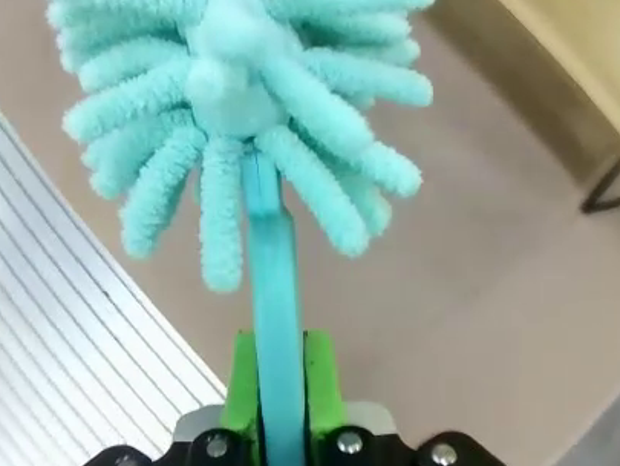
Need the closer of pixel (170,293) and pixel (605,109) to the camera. pixel (605,109)
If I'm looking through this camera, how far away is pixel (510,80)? approx. 59.1 cm
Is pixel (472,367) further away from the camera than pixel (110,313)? no
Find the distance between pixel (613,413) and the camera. approx. 138.7 cm
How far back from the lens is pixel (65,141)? approx. 58.3 cm
